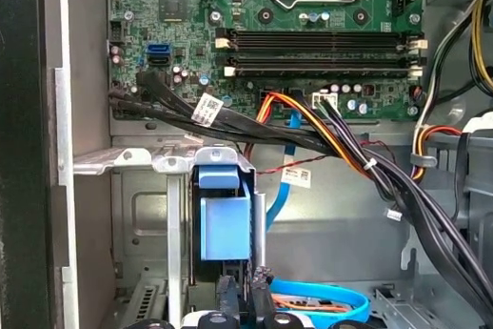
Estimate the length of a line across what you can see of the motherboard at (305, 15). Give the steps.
Physical span: about 24.2 cm
Edge pixels: (109, 15), (421, 15)
Span in pixels = 421 - 109 = 312 px
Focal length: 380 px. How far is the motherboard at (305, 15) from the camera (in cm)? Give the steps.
Distance = focal length * physical span / span in pixels = 380 * 24.2 / 312 = 29.5 cm
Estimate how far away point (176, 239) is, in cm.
16.0
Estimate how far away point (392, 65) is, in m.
0.290
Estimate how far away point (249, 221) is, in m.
0.160
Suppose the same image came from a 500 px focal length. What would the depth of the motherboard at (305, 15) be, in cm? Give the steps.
Distance = focal length * physical span / span in pixels = 500 * 24.2 / 312 = 38.8 cm
